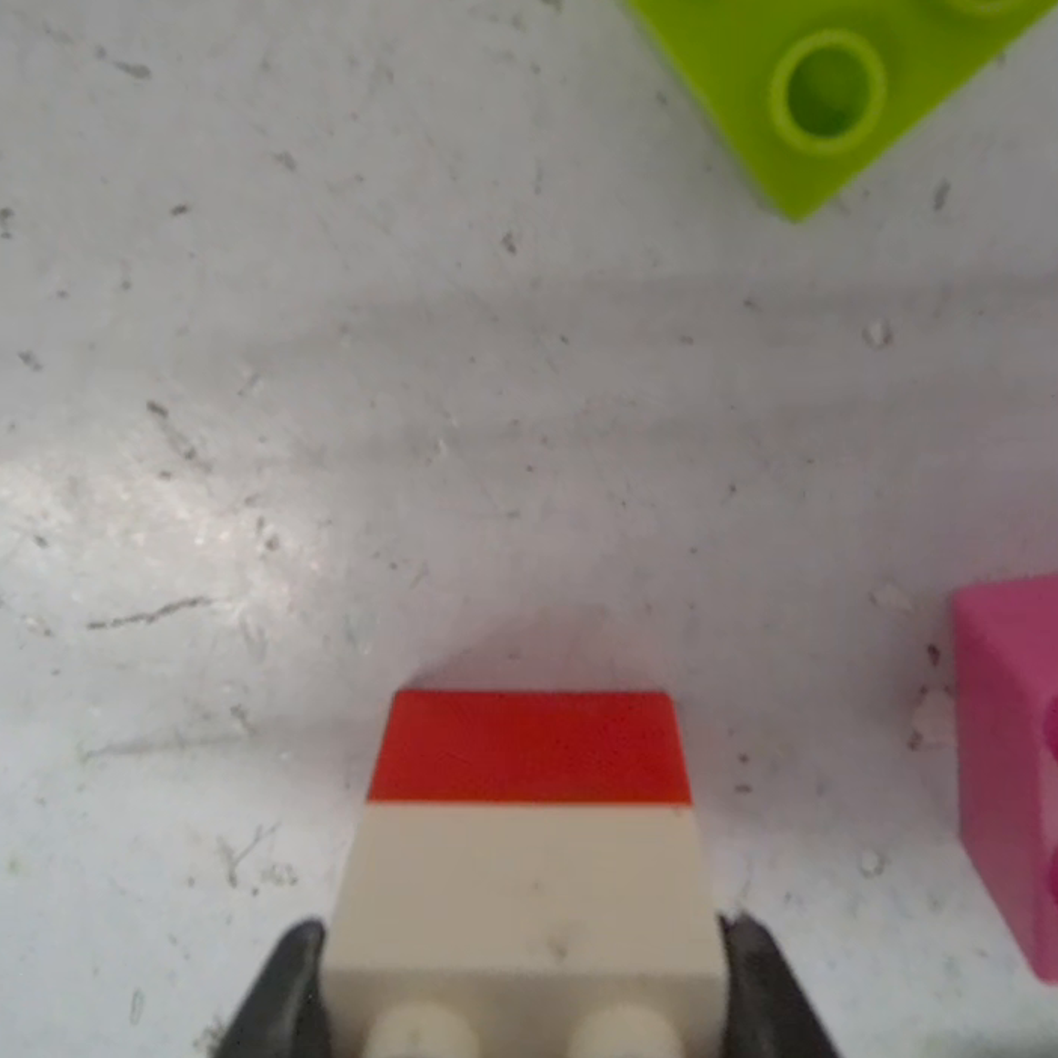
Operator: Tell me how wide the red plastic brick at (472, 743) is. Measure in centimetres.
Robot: 1.0cm
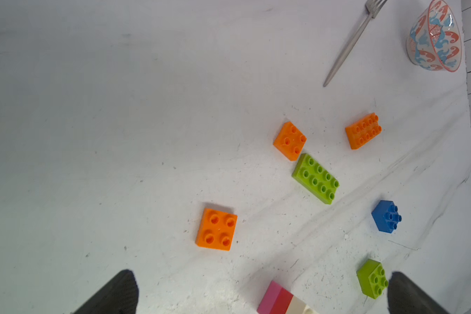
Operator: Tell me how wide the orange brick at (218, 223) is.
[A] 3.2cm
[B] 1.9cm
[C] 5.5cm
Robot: [A] 3.2cm
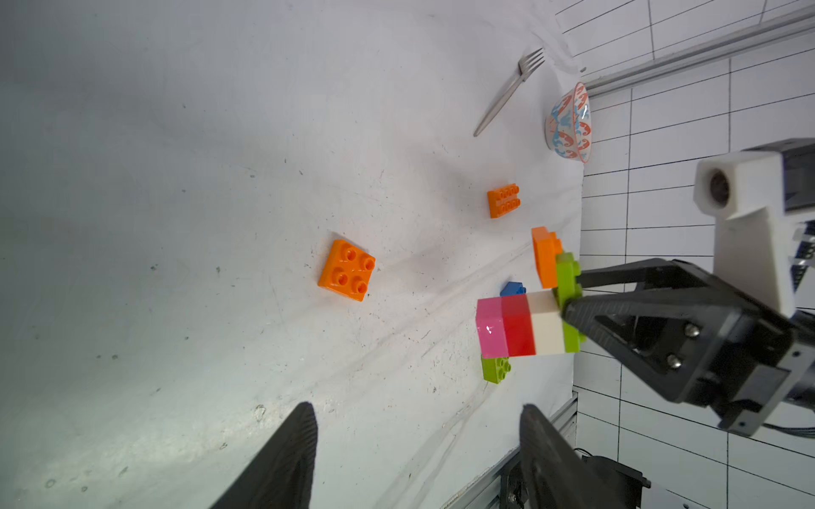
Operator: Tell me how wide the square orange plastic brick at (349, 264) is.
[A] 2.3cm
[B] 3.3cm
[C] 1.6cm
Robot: [B] 3.3cm
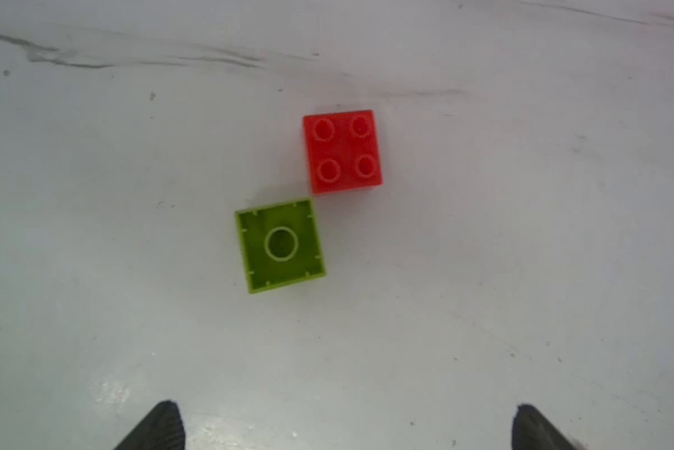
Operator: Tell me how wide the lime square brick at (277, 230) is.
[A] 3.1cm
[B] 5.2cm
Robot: [A] 3.1cm
